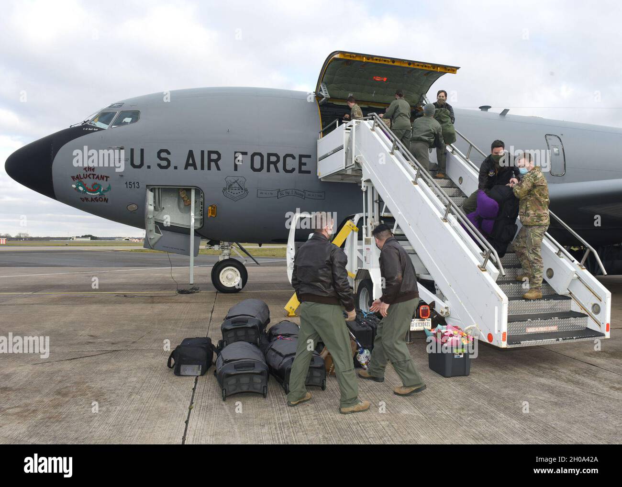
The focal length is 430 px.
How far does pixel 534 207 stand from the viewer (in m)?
6.24

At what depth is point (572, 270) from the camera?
20.7 feet

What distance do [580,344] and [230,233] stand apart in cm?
785

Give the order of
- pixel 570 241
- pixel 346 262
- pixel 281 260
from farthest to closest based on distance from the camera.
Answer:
pixel 281 260 > pixel 570 241 > pixel 346 262

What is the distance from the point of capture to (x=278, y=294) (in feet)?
41.7

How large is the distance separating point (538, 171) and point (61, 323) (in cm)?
869

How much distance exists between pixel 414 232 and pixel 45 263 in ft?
83.9

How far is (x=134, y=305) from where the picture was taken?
33.3 ft

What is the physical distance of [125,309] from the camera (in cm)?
959

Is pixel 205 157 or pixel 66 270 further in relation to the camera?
pixel 66 270

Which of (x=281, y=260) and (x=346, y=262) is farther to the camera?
(x=281, y=260)

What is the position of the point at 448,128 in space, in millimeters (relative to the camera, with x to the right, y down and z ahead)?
(2850, -2384, 8812)

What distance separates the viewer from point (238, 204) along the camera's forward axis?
10.4 metres

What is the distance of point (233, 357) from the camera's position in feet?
15.8

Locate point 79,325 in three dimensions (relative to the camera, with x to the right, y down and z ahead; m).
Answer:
(-4.35, 1.54, 7.98)

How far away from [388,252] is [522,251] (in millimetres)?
2805

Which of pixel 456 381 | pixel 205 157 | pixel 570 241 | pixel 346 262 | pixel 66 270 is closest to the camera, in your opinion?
pixel 346 262

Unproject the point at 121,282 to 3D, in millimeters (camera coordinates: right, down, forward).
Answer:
(-6774, 1413, 15227)

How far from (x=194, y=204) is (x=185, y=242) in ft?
3.45

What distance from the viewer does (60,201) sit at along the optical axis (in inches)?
403

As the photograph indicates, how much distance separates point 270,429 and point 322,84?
890cm

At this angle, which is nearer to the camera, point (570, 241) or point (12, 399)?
point (12, 399)

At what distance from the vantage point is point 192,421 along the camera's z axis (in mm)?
3996
